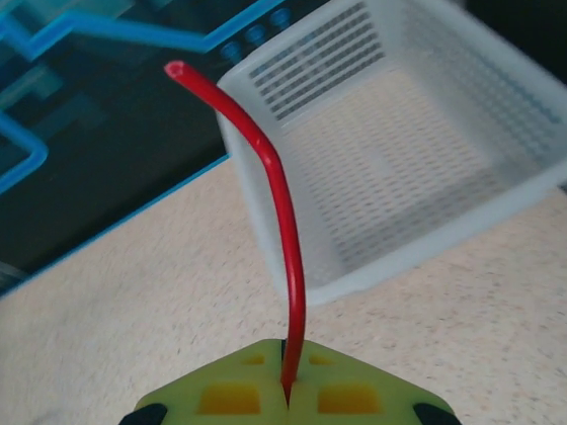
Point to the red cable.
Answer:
[279,210]

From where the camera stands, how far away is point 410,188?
0.423 m

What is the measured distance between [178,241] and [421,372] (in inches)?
13.89

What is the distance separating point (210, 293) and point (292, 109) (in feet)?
0.884

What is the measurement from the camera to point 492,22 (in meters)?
0.452

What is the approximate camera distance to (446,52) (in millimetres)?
415

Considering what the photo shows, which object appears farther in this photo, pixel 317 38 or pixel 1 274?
pixel 1 274

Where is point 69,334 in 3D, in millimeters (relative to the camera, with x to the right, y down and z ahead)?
(-303, 173, 555)

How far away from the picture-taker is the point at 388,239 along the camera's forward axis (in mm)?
405

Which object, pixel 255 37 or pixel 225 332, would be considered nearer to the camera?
pixel 225 332

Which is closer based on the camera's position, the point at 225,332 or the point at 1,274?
the point at 225,332

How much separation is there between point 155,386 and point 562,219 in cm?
44.8

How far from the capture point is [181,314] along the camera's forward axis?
0.484m

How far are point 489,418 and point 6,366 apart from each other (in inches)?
25.12

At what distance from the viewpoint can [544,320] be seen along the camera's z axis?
315mm

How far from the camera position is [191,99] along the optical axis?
53.7cm

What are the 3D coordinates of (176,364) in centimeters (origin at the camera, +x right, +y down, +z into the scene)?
(-12.2, 17.4, 44.9)

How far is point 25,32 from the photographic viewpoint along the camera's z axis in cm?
42.4
